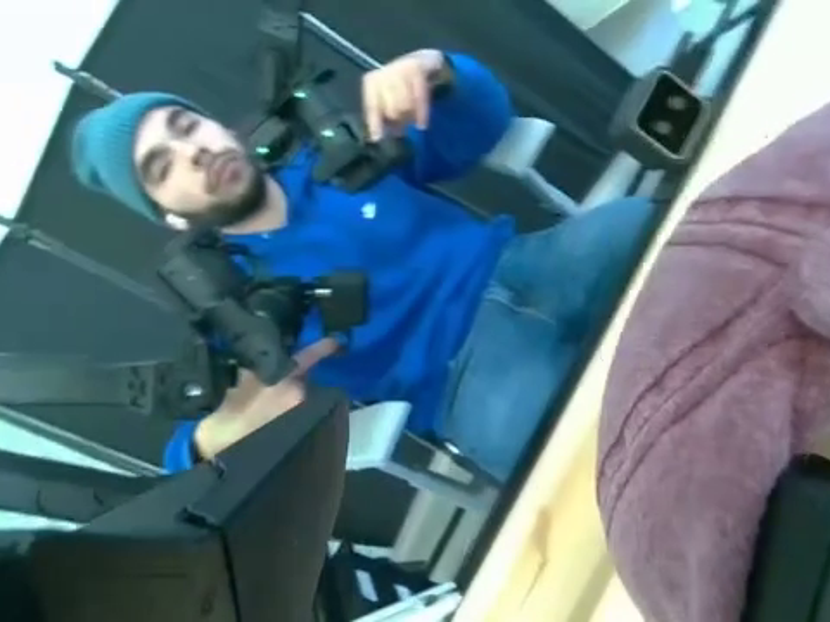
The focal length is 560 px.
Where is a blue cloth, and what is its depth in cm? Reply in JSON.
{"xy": [568, 266], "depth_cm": 81.7}
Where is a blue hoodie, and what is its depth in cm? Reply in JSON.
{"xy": [391, 232], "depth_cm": 87.6}
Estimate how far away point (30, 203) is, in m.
1.98
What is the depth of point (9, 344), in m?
2.10
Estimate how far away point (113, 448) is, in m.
1.99
